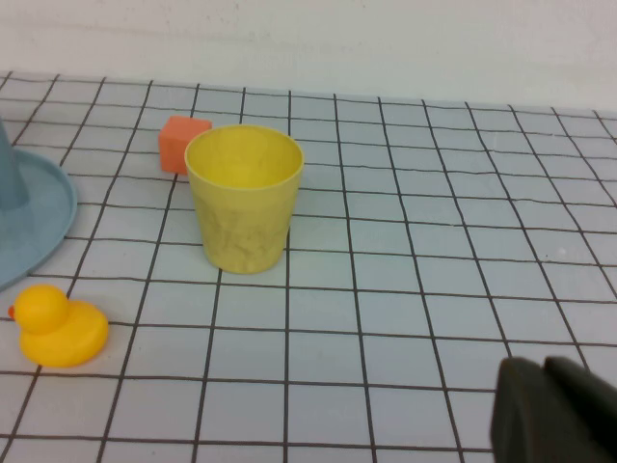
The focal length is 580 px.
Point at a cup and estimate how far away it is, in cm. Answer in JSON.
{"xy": [245, 197], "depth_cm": 35.1}
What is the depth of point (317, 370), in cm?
35.3
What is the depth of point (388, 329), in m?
0.383
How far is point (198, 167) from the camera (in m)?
0.390
